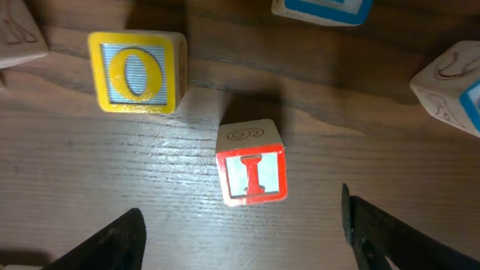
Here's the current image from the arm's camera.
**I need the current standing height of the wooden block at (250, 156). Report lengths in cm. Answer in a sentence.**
It stands 3.1 centimetres high.

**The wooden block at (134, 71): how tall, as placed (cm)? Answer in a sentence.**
It stands 3.1 centimetres high.

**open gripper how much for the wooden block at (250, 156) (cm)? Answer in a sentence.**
I'd say 2.9 centimetres.

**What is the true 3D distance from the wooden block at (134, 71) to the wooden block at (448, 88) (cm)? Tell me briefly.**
Somewhere around 13.0 centimetres.

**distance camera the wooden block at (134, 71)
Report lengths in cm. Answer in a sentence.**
I'd say 8.9 centimetres.

